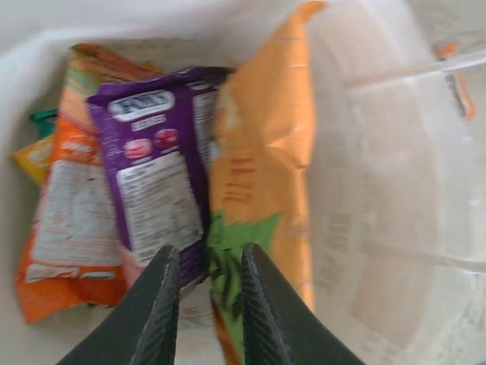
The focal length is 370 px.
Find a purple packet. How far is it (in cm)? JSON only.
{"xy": [154, 123], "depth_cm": 22.0}
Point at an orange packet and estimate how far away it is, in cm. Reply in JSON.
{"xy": [71, 259], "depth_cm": 22.4}
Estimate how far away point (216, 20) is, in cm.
21.1
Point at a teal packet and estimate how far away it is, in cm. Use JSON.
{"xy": [44, 120], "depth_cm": 27.6}
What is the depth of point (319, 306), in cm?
19.9
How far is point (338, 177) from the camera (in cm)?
20.4
